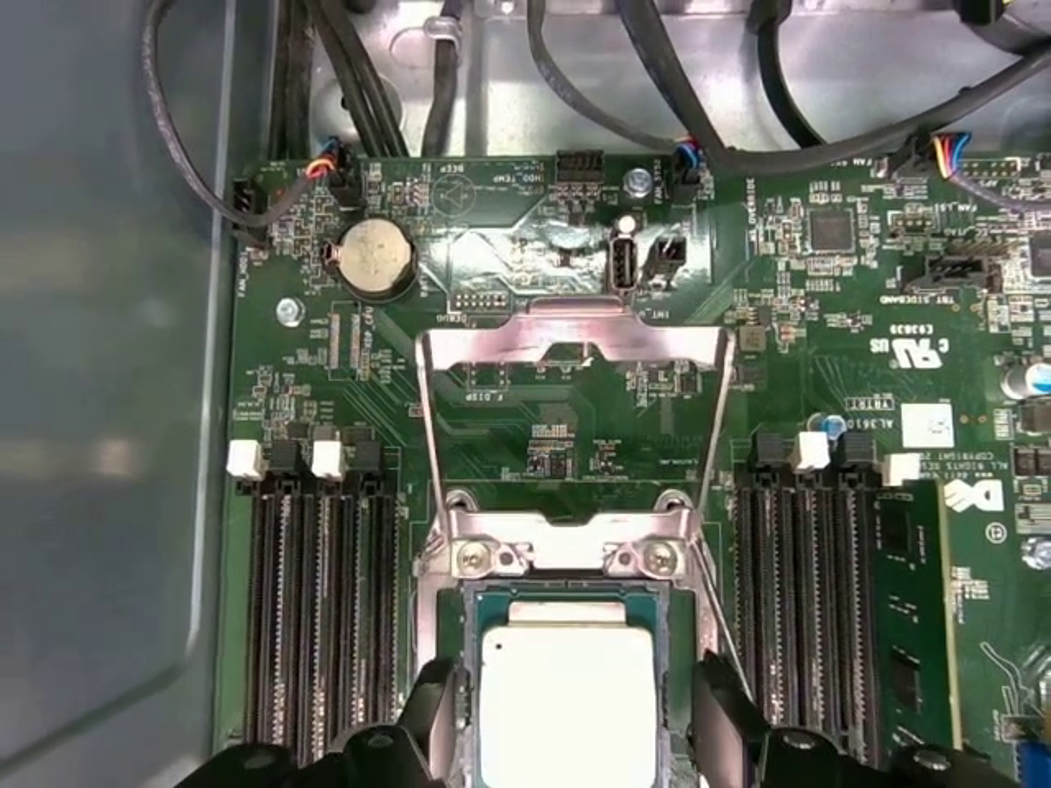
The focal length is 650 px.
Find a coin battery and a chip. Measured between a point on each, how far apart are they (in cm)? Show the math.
Coin battery: pixel (375, 256), depth ~ 17.1 cm
Chip: pixel (567, 708), depth ~ 15.5 cm
Gap across the image ~ 12.2 cm
Depth gap = 17.1 - 15.5 = 1.6 cm
Straight-line distance = sqrt(gap across the image**2 + depth gap**2) = sqrt(12.2**2 + 1.6**2) = 12.3 cm
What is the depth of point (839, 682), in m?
0.159
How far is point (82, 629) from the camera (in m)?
0.123
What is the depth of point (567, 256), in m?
0.176
